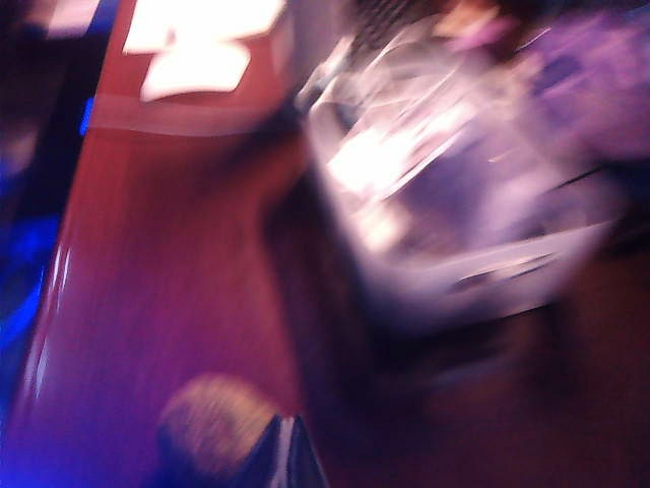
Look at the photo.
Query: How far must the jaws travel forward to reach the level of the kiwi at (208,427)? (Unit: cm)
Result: About 8.3 cm.
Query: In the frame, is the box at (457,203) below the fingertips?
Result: Nope.
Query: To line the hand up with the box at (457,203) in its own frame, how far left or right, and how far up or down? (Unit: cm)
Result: Move 8.4 cm to the right and 4.9 cm down.
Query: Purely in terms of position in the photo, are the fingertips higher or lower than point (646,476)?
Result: The fingertips are higher in the photo.
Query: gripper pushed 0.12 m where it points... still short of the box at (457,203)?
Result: Yep
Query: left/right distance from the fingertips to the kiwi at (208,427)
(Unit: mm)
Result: Just about 52 mm to the left.
